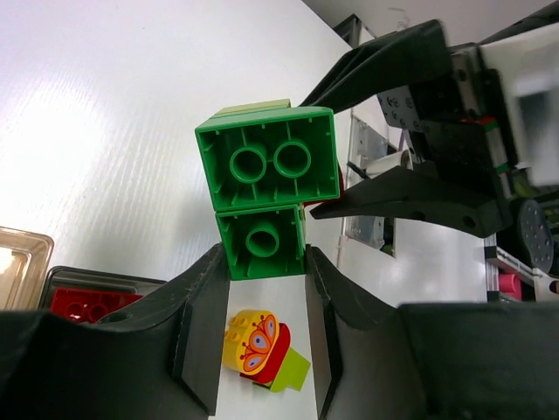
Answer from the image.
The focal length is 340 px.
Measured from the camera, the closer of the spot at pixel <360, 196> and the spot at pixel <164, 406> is the spot at pixel <164, 406>.
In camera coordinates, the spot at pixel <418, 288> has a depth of 60 centimetres.
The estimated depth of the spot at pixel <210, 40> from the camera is 40 centimetres.
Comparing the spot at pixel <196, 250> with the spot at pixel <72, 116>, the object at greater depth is the spot at pixel <196, 250>.
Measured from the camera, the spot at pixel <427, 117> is 20 centimetres away.
